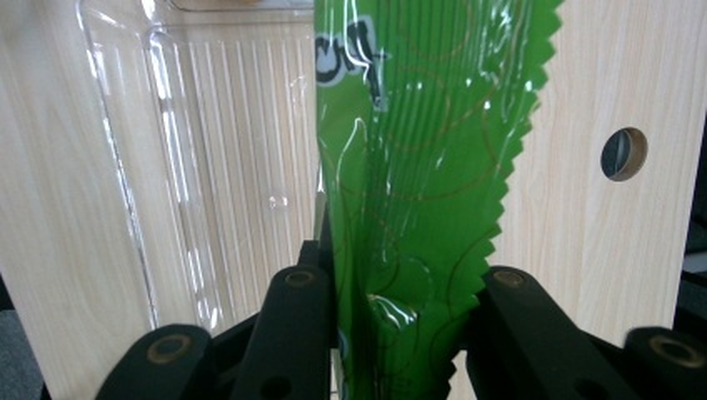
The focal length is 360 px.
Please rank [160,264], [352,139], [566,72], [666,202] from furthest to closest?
1. [666,202]
2. [566,72]
3. [160,264]
4. [352,139]

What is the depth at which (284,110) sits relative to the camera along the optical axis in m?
0.266

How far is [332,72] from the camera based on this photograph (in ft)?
0.202

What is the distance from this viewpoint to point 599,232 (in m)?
0.345

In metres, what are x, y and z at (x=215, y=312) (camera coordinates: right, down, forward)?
(-0.112, 0.092, 0.295)

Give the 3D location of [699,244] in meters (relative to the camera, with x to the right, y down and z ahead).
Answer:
(1.148, 0.148, 1.194)

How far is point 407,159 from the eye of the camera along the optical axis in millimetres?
62

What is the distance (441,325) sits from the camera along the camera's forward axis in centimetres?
7.0

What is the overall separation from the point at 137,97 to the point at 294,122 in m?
0.107

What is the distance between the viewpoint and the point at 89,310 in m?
0.276

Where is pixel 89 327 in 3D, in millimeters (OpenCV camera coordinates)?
(-205, 100, 279)

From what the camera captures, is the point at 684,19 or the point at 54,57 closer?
the point at 54,57

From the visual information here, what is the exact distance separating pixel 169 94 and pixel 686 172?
460 millimetres

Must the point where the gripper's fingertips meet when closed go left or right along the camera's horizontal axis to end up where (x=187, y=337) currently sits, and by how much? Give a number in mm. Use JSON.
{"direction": "left", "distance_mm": 36}

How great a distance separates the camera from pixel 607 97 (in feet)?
1.021

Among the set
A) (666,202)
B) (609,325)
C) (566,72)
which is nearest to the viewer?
(566,72)

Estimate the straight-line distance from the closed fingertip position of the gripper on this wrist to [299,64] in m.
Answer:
0.187

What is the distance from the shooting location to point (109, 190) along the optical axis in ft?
0.847

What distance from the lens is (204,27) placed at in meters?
0.244

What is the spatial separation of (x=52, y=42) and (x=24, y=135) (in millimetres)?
65

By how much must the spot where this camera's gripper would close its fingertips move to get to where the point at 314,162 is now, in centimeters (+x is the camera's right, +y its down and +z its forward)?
(-3.8, -3.5, 16.7)

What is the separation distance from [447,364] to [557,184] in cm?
30.3

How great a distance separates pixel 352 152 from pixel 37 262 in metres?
0.307

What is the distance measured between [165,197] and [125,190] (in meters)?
0.027

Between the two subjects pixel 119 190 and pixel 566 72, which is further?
pixel 566 72

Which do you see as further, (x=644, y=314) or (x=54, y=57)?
(x=644, y=314)

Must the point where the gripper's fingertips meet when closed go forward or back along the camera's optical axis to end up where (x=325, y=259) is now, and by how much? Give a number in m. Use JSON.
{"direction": "back", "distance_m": 0.027}
